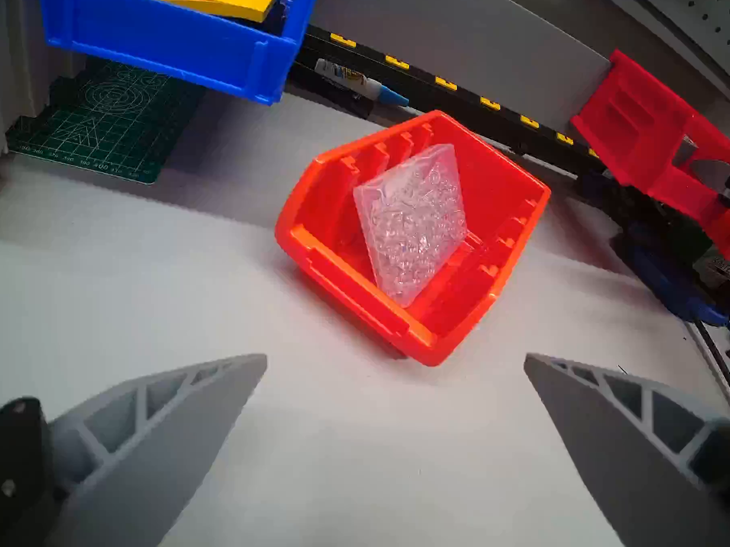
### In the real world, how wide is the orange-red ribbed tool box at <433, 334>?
4.1in

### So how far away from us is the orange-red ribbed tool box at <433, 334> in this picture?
7.4in

